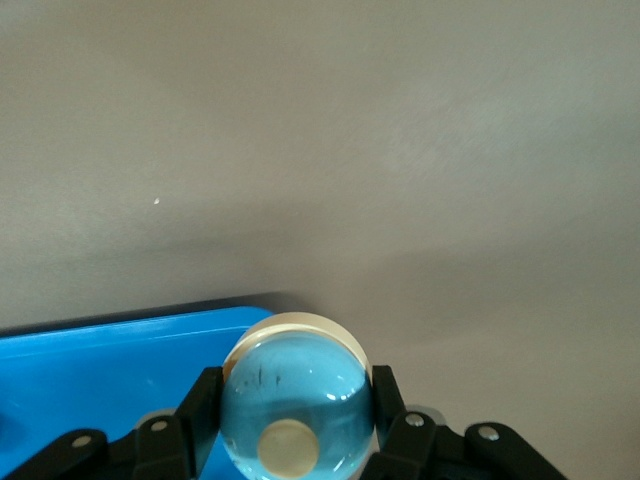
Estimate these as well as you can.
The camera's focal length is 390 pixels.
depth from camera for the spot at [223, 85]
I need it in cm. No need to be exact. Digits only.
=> 26
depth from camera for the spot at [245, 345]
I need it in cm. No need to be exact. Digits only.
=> 15
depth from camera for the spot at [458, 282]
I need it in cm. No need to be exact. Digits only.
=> 27
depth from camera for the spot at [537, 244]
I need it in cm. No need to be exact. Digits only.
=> 27
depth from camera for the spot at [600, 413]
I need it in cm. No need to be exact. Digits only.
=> 29
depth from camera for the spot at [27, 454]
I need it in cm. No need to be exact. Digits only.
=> 29
